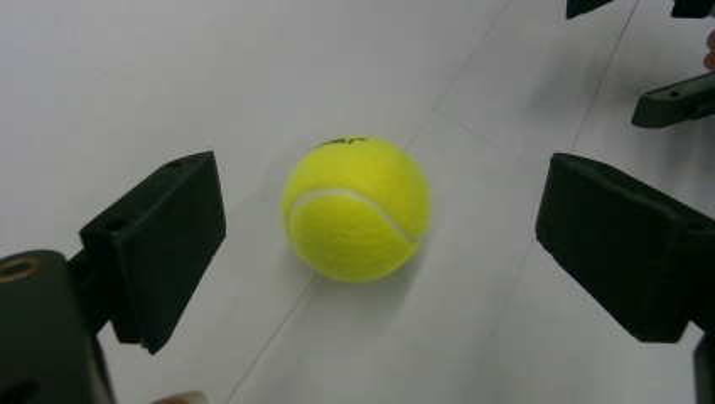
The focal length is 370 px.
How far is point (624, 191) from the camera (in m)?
0.072
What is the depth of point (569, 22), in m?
0.308
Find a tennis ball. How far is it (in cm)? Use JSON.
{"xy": [353, 197], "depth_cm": 14.1}
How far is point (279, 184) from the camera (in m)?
0.209
